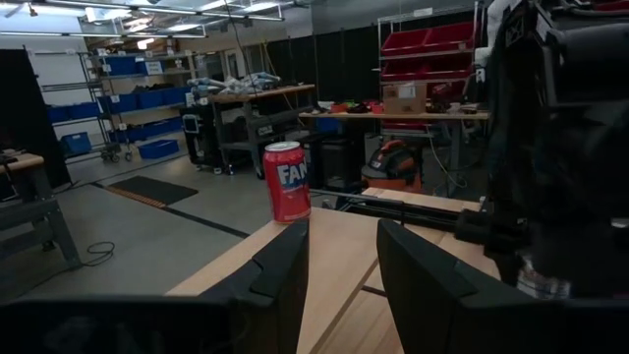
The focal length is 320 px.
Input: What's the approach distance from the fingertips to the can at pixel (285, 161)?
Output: 35 cm
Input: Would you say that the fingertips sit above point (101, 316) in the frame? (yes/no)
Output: Yes
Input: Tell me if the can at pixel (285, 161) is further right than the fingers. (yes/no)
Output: No
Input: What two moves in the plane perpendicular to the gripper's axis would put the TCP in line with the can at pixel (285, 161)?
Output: Left 6 cm, down 8 cm
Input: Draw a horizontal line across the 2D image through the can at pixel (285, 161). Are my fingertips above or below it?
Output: Below
